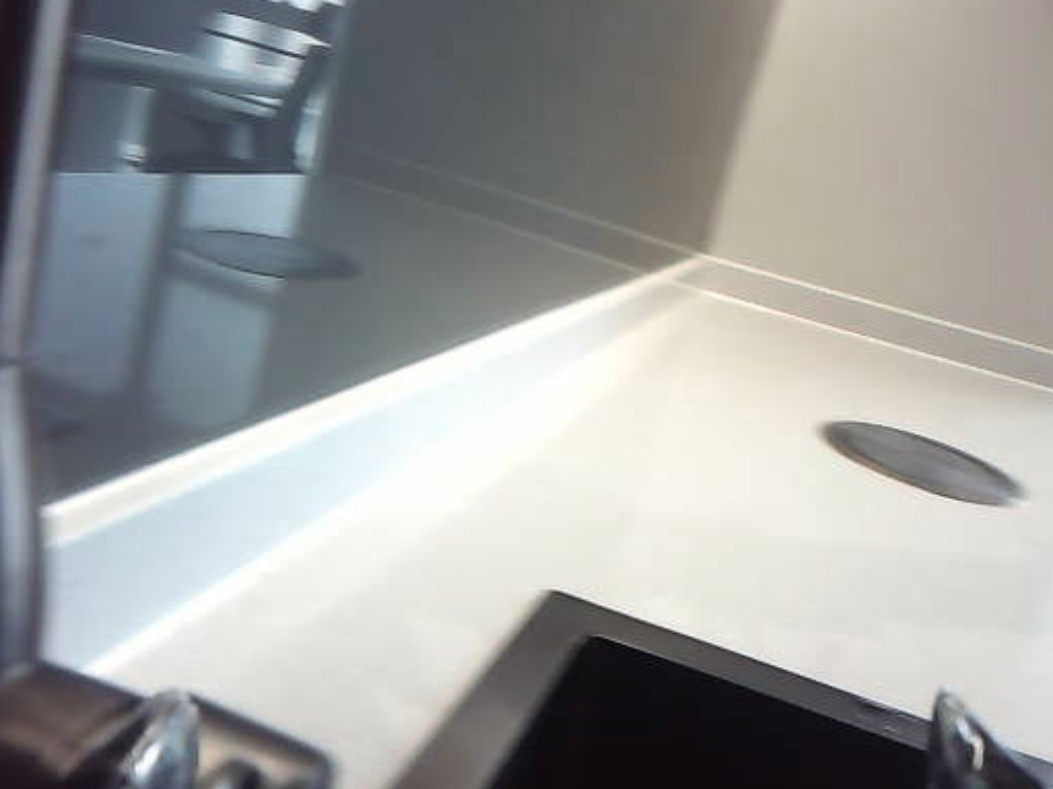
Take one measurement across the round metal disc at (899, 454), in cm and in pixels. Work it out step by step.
Physical size ≈ 16.5 cm
Endpoints: (823, 429), (1022, 496)
Size in pixels = √((1022 − 823)² + (496 − 429)²) = 210 px
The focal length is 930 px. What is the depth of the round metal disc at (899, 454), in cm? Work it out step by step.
Depth = focal length × physical size / size in pixels = 930 × 16.5 / 210 = 73.1 cm
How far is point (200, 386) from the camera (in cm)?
33.3
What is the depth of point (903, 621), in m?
0.475
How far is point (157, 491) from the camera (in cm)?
30.6
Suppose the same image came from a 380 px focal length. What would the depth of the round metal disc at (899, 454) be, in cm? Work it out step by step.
Depth = focal length × physical size / size in pixels = 380 × 16.5 / 210 = 29.9 cm
